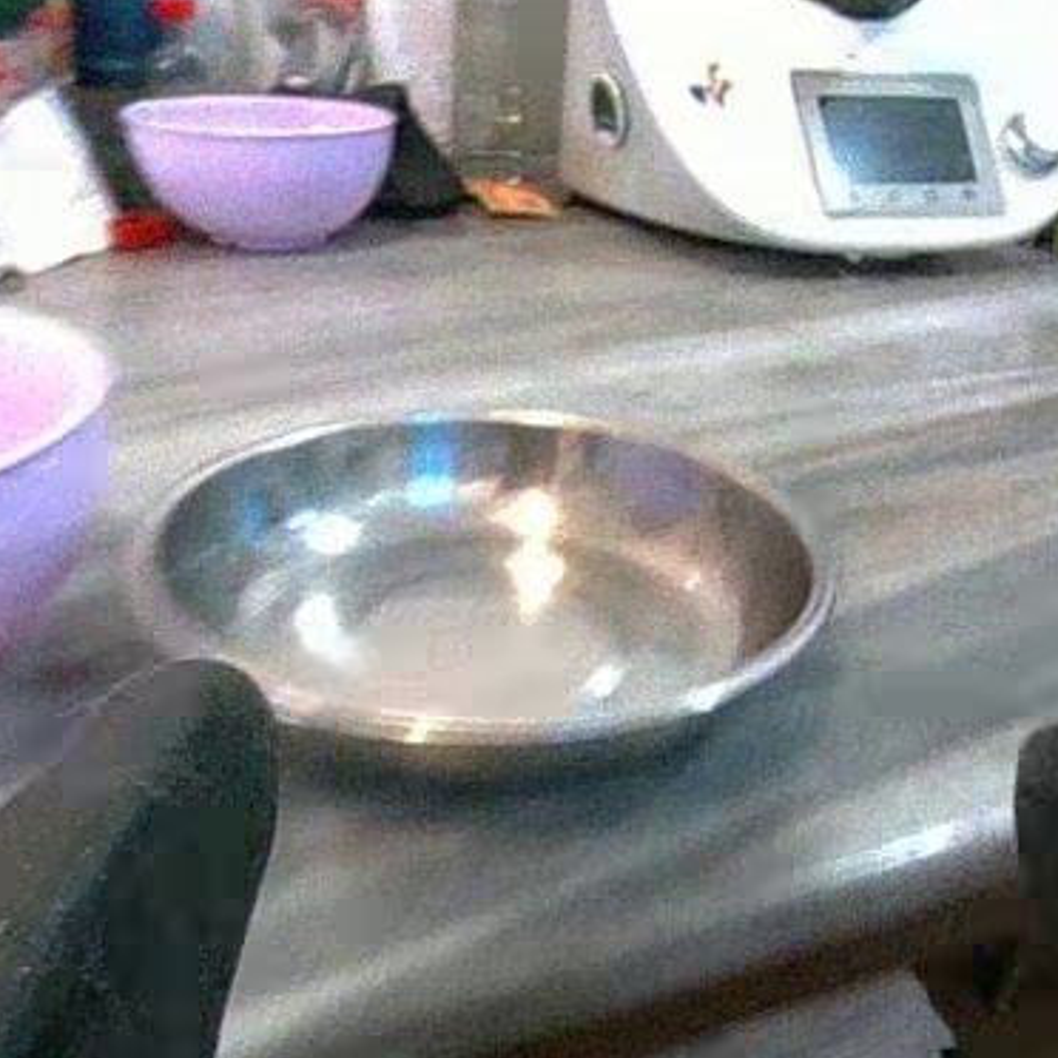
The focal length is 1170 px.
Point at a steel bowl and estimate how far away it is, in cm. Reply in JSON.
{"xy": [453, 592], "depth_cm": 30.2}
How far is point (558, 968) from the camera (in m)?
0.21
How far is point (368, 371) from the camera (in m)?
0.46
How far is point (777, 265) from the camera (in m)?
0.64
